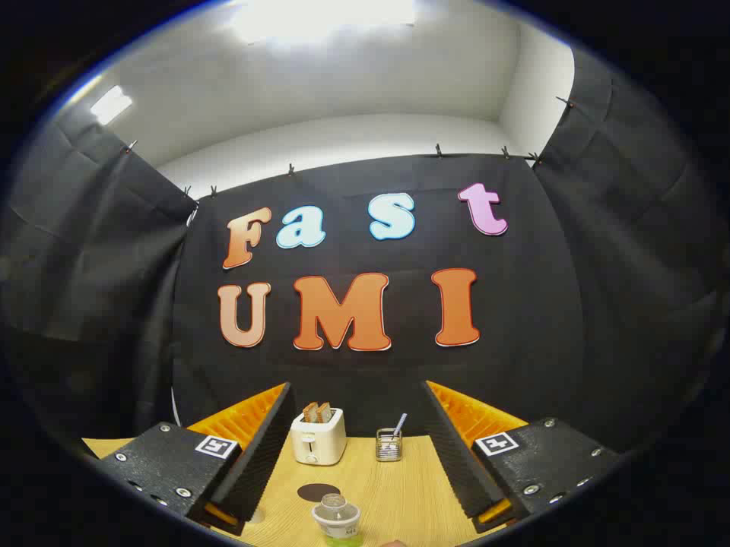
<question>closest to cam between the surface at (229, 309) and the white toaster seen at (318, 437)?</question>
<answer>the white toaster seen at (318, 437)</answer>
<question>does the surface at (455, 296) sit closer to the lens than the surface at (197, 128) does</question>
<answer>yes</answer>
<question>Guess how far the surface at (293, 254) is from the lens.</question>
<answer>roughly 99.0 centimetres</answer>
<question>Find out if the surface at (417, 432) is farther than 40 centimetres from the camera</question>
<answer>yes</answer>
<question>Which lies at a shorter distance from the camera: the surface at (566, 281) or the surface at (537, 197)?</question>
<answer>the surface at (566, 281)</answer>
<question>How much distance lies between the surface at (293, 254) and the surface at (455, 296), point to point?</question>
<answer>roughly 65.2 centimetres</answer>
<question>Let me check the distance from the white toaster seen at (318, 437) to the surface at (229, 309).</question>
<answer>roughly 72.9 centimetres</answer>
